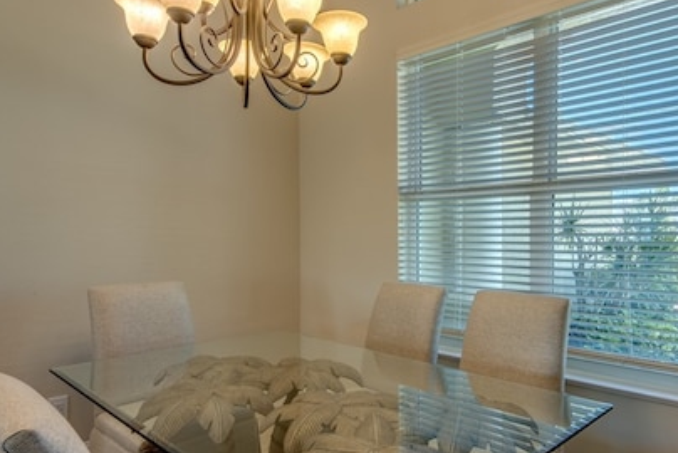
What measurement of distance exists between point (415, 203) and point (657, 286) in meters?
1.38

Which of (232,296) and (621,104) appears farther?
(232,296)

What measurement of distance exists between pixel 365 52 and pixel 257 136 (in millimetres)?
900

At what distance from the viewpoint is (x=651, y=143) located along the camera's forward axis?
1.92 meters

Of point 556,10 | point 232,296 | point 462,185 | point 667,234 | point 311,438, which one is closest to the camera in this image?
point 311,438

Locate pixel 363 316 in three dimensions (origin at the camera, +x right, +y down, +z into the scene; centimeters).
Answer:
(17, 57, 312)

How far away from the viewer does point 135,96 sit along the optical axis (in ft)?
9.75

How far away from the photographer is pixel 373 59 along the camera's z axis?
10.2 ft

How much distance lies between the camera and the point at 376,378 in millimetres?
1898

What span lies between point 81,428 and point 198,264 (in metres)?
1.06

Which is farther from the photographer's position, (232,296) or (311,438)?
(232,296)

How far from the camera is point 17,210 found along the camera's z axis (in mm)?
2614

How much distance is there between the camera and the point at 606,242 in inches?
80.8

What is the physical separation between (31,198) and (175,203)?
69cm

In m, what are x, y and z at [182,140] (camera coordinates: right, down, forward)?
(-0.90, -0.50, 3.13)

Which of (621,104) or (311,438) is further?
(621,104)

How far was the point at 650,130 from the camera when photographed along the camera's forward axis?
1.93 meters

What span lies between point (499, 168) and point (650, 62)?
0.81 m

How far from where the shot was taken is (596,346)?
2.07m

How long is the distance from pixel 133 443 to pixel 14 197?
1374 millimetres

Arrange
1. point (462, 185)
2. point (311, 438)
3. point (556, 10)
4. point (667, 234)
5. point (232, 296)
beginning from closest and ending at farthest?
point (311, 438), point (667, 234), point (556, 10), point (462, 185), point (232, 296)

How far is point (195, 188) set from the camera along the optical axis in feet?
10.4

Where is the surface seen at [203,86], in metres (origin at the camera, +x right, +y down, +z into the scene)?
(-0.79, -0.84, 3.21)
